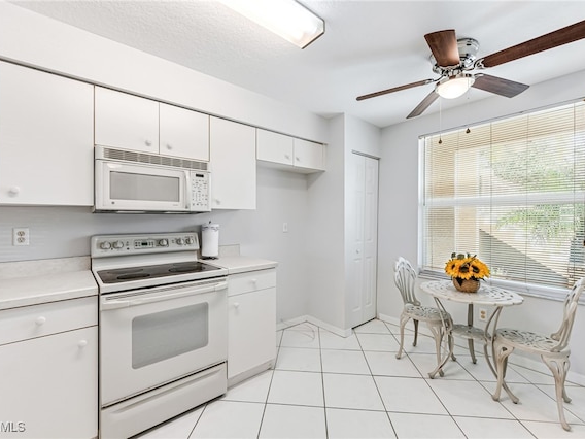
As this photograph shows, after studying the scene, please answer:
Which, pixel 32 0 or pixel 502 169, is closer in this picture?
pixel 32 0

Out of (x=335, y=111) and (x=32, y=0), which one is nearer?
(x=32, y=0)

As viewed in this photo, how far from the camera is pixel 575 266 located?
2329 millimetres

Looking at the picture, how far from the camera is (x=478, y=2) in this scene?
1522mm

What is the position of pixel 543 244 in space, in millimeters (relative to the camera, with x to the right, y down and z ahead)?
(2215, 223, 2483)

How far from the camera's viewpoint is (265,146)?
266 centimetres

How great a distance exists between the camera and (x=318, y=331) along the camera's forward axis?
10.4ft

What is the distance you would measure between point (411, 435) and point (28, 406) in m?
2.10

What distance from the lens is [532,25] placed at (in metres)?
1.70

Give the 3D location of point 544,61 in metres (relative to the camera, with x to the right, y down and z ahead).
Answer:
(1.89, -1.19, 2.12)

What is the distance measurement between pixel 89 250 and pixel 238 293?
3.76ft

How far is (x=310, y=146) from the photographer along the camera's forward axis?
3072mm

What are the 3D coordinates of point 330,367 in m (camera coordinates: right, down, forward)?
(0.33, 1.31, 2.42)

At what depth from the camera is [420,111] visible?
2.29m

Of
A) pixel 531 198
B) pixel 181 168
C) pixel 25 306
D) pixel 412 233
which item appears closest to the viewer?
pixel 25 306

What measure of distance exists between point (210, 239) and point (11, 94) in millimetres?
1563

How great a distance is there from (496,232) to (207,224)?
2822mm

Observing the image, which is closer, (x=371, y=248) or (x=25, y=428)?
(x=25, y=428)

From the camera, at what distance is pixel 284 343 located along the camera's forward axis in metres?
2.84

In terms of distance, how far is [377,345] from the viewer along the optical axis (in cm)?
286

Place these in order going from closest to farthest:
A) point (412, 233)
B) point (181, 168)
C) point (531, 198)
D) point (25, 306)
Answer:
point (25, 306) < point (181, 168) < point (531, 198) < point (412, 233)

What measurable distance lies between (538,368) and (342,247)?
6.41 feet

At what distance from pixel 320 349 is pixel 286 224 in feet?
4.62
